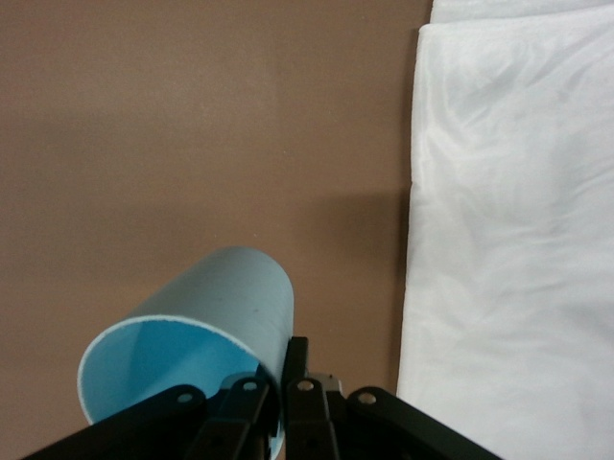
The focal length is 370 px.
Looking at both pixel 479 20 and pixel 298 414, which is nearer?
pixel 298 414

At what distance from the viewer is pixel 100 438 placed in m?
0.092

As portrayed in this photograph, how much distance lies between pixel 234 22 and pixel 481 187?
232 millimetres

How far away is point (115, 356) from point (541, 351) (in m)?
0.355

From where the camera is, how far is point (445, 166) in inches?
11.61

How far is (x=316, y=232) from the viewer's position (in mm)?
334

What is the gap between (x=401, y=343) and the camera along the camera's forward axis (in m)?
0.351

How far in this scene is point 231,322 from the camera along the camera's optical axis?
0.128 m

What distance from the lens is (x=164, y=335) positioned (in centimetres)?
18.8

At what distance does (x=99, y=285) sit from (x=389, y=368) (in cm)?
30.6

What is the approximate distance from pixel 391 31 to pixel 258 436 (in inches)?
11.01

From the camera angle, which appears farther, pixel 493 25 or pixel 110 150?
pixel 110 150

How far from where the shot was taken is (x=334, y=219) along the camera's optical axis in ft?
1.077

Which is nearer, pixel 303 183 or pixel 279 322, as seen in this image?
pixel 279 322

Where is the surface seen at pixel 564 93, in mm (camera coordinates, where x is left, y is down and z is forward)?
(-187, -104, 271)

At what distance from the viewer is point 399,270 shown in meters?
0.339

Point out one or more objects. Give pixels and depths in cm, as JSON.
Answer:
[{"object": "cloth", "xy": [518, 241], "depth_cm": 31.2}, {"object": "blue cup", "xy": [222, 307], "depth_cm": 13.3}]

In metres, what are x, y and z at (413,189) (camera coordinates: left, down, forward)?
(-0.084, -0.037, 0.302)
